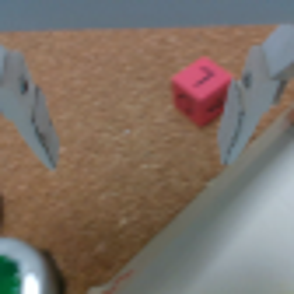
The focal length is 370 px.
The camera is 25.8 centimetres above the table.
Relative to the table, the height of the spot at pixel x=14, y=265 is 3.8 centimetres.
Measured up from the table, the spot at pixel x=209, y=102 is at 2.6 centimetres.
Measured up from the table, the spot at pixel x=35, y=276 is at 3.5 centimetres.
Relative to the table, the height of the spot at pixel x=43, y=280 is 3.3 centimetres.
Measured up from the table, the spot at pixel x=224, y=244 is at 0.0 centimetres.
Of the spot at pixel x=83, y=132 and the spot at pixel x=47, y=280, the spot at pixel x=83, y=132 is lower.
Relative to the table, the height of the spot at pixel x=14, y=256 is 3.5 centimetres.
